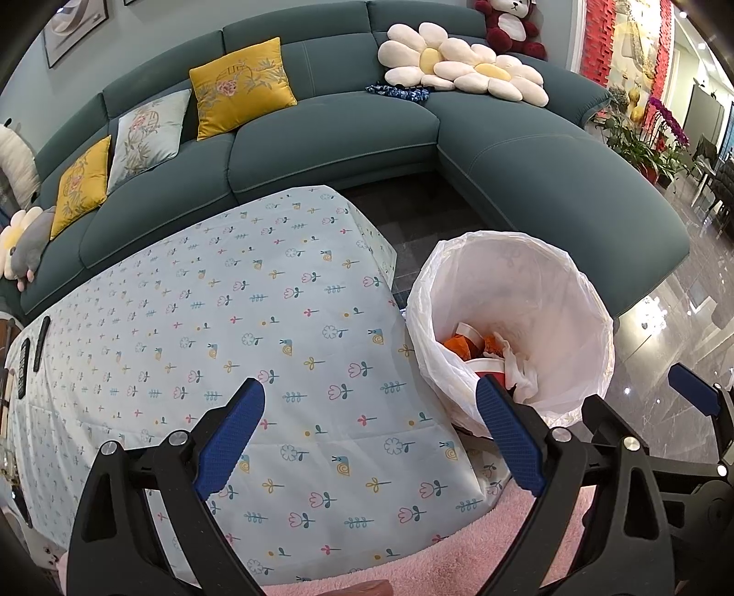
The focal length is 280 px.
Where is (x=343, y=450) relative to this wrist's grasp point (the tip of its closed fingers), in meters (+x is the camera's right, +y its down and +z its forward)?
(-0.022, 0.103, 0.098)

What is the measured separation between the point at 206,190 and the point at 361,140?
499 millimetres

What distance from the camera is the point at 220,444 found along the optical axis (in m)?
0.07

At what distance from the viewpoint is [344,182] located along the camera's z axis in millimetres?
886

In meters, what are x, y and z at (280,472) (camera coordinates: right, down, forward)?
(-0.082, 0.162, 0.217)

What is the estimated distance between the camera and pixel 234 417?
77 mm

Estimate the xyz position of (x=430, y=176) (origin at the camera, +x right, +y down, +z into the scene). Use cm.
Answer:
(28.2, -54.9, 117.4)

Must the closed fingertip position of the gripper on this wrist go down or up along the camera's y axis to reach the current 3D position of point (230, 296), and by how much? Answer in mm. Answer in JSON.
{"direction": "up", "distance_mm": 37}

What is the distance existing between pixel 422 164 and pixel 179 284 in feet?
2.79

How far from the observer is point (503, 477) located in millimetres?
222

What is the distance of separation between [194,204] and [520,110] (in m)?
1.17

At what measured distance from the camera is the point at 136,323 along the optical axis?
32.9cm

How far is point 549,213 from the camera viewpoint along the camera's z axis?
1.611ft

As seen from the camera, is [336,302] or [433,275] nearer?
[433,275]

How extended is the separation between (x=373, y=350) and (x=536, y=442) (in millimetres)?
226

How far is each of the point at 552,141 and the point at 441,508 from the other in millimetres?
897

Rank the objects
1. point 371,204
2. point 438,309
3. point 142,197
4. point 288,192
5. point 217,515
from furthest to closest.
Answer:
point 371,204, point 142,197, point 288,192, point 438,309, point 217,515

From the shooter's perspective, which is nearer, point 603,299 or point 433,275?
point 433,275

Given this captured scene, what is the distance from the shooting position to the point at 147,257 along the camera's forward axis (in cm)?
41.4

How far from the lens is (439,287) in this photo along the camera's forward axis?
33.1 centimetres

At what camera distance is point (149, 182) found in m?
0.72

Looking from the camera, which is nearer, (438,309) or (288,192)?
(438,309)

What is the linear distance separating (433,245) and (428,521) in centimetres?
89.0

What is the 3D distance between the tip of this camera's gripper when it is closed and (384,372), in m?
0.14

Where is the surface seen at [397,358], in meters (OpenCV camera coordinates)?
(0.029, 0.060, 0.276)

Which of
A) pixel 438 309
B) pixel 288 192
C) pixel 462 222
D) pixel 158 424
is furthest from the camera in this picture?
pixel 462 222

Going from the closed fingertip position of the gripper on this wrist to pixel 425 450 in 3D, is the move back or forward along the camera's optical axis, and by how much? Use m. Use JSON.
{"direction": "forward", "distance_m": 0.091}
